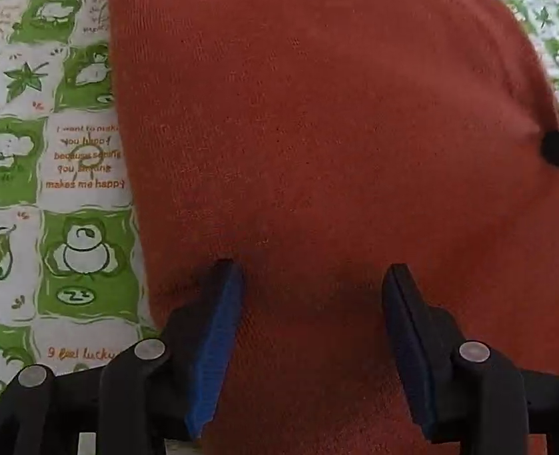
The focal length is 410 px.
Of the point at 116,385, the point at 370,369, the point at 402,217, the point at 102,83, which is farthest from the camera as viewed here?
the point at 102,83

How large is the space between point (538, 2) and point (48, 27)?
41.3cm

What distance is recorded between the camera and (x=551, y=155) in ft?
0.582

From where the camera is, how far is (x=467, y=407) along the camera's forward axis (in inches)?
2.69

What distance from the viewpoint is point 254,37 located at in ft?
0.498

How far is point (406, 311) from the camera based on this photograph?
9.8 cm

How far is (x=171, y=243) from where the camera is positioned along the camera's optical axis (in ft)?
0.410

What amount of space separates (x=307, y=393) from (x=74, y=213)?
110 millimetres

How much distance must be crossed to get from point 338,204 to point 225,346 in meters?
0.064

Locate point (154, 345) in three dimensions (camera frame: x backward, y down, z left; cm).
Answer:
(-8.2, 2.5, 2.6)

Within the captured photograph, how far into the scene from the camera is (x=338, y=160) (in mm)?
142

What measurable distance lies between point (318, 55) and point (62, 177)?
0.118m

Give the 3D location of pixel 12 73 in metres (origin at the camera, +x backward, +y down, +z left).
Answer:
(-0.169, -0.072, 0.140)

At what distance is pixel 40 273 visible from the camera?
5.40 inches

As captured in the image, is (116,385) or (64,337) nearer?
(116,385)

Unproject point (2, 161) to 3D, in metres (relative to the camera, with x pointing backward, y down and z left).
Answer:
(-0.150, -0.024, 0.123)

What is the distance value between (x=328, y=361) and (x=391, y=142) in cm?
8.3

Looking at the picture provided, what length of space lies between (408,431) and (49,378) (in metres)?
0.101

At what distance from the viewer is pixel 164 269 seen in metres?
0.123

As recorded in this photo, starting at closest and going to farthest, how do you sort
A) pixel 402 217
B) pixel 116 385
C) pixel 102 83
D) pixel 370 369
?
pixel 116 385 < pixel 370 369 < pixel 402 217 < pixel 102 83

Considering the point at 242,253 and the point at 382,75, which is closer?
the point at 242,253

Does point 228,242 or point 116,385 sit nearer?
point 116,385

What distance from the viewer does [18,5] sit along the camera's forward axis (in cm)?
18.6
